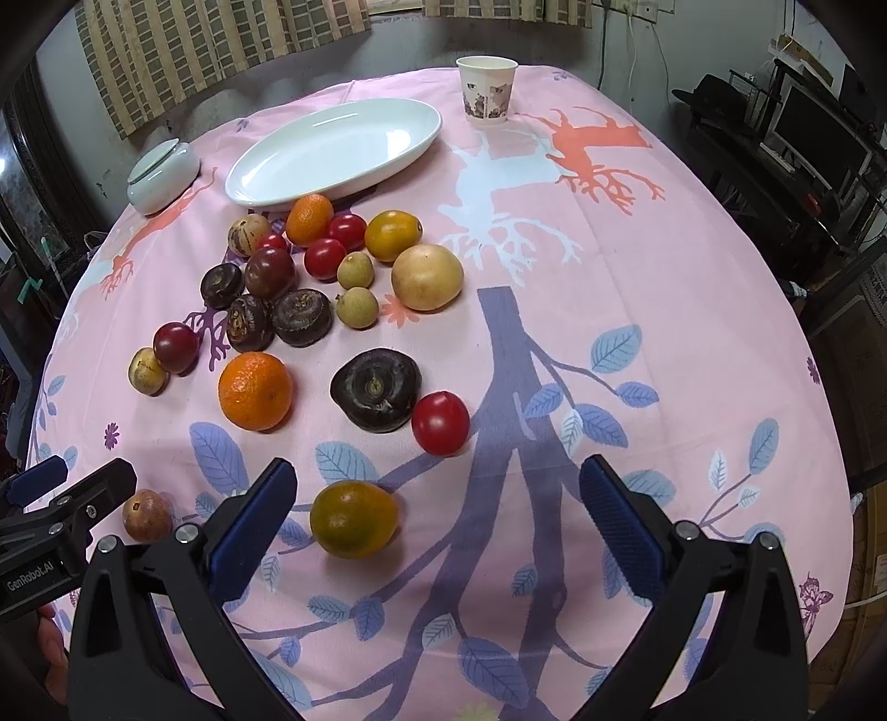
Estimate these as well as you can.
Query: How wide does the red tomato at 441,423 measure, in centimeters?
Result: 3.0
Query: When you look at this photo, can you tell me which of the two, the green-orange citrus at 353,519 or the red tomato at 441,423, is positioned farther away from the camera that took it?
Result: red tomato
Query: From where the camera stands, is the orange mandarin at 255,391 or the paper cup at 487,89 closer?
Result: orange mandarin
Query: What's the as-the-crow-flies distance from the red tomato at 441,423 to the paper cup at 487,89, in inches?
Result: 14.5
